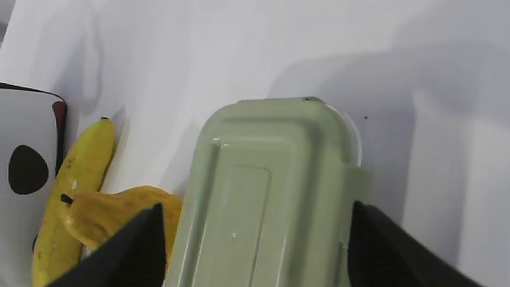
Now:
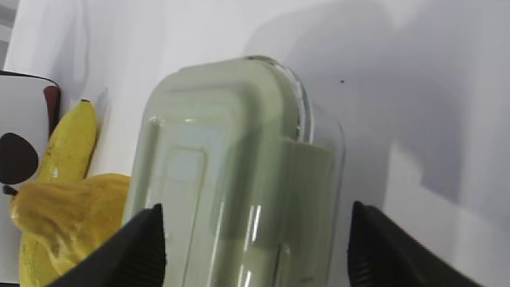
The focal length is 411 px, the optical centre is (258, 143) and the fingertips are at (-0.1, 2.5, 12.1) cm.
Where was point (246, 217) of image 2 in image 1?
[312, 222]
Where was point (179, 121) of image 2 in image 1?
[240, 144]
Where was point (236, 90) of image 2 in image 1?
[299, 123]
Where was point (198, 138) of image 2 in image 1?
[260, 159]
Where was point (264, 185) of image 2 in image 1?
[327, 198]
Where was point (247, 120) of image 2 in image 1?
[311, 148]
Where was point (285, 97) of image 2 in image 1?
[342, 131]
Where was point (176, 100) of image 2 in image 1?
[238, 127]
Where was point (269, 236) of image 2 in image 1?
[332, 236]
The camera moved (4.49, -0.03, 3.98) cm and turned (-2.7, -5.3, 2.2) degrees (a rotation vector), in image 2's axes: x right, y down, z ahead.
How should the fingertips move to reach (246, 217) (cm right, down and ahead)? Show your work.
Same point in image 1: (312, 222)
Lens distortion: small
Without the rotation = (312, 222) rotated by (2.7, 5.3, -2.2) degrees = (353, 200)
Parallax in x = 353 − 246 = 107 px
Pixels from centre = 353 − 258 = 95 px
Depth = (focal length × move right − pixels from centre × move ahead) ÷ parallax = (411 × 4.49 − 95 × 3.98) ÷ 107 = (1845.39 − 378.1) ÷ 107 = 1467.29 ÷ 107 = 13.7 cm
Right of the camera = (x − centre x) × depth ÷ focal length = (246 − 258) × 13.7 ÷ 411 = -0.4 cm
Down from the camera = (y − centre y) × depth ÷ focal length = (217 − 143) × 13.7 ÷ 411 = 2.5 cm
Offset = (right, down, depth) − fingertips = (-0.4, 2.5, 13.7) − (-0.1, 2.5, 12.1) = (-0.3, 0.0, 1.6) cm
Is that point where the fingertips would close? maybe
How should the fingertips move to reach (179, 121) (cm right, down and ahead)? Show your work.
Same point in image 1: (240, 144)
Lens distortion: small
Without the rotation = (240, 144) rotated by (2.7, 5.3, -2.2) degrees = (278, 125)
Parallax in x = 278 − 179 = 99 px
Pixels from centre = 278 − 258 = 20 px
Depth = (focal length × move right − pixels from centre × move ahead) ÷ parallax = (411 × 4.49 − 20 × 3.98) ÷ 99 = (1845.39 − 79.6) ÷ 99 = 1765.79 ÷ 99 = 17.8 cm
Right of the camera = (x − centre x) × depth ÷ focal length = (179 − 258) × 17.8 ÷ 411 = -3.4 cm
Down from the camera = (y − centre y) × depth ÷ focal length = (121 − 143) × 17.8 ÷ 411 = -1.0 cm
Offset = (right, down, depth) − fingertips = (-3.4, -1.0, 17.8) − (-0.1, 2.5, 12.1) = (-3.3, -3.5, 5.7) cm
Is that point where the fingertips would close? no
